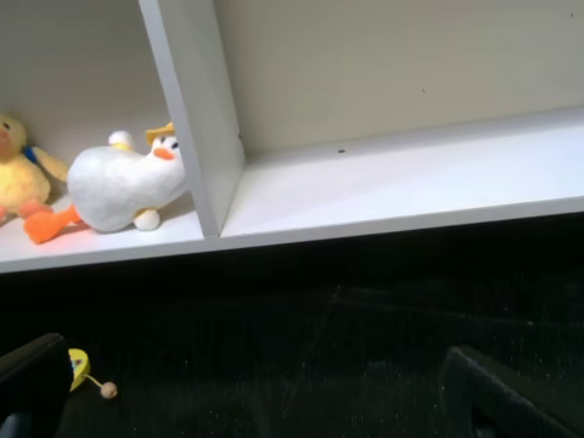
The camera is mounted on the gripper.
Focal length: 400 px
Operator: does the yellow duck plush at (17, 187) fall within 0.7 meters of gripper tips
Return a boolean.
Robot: True
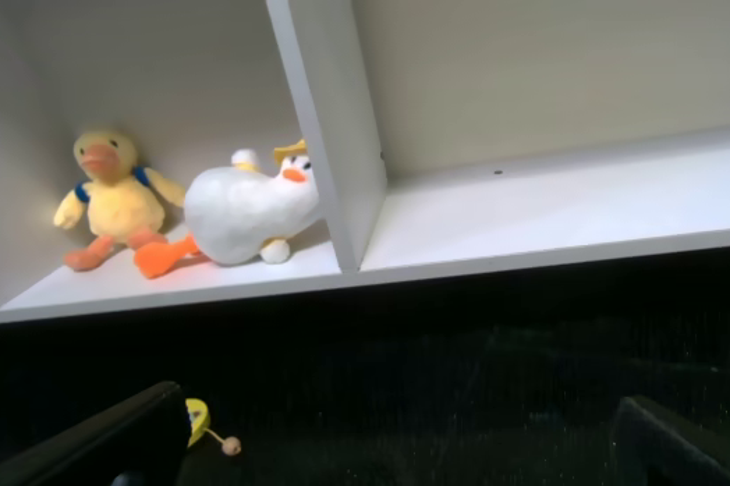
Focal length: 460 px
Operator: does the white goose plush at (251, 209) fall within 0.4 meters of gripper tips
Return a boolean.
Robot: True
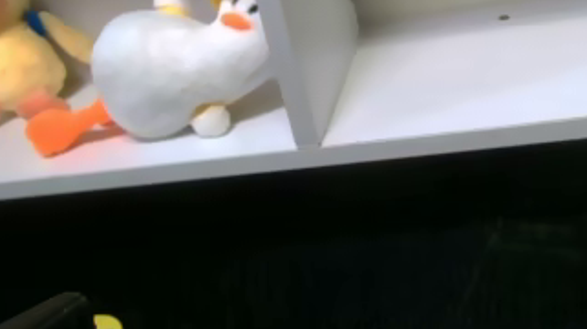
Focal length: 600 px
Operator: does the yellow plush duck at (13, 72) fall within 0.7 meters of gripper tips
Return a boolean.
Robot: True
